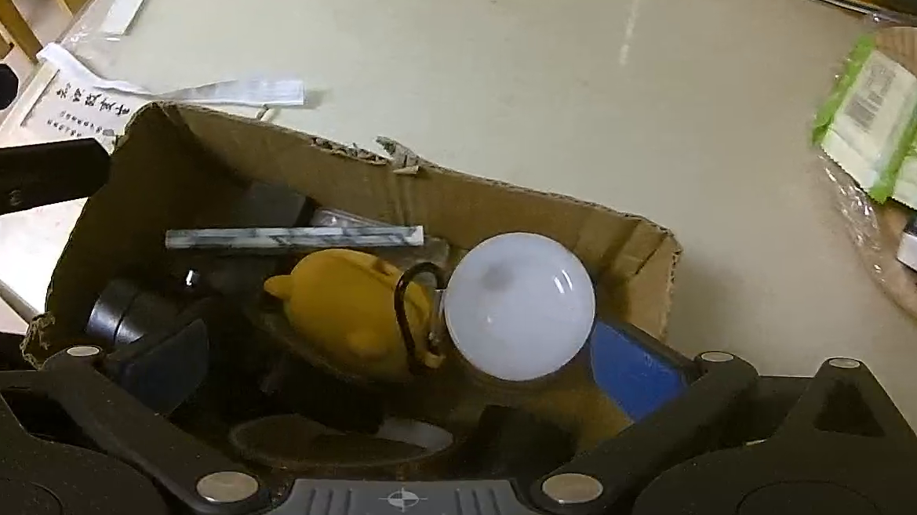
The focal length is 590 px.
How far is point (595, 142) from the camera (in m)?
0.298
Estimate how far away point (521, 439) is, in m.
0.199
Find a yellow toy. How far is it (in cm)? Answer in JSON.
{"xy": [351, 306], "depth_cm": 20.7}
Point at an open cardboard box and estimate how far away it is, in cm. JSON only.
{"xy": [533, 195], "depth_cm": 20.8}
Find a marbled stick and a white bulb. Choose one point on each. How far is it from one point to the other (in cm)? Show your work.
Marbled stick: pixel (290, 238), depth ~ 25.1 cm
White bulb: pixel (519, 306), depth ~ 19.9 cm
Difference in the image plane ~ 9.1 cm
Depth difference = 25.1 - 19.9 = 5.2 cm
Distance = sqrt(difference in the image plane**2 + depth difference**2) = sqrt(9.1**2 + 5.2**2) = 10.5 cm
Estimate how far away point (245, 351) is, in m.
0.191
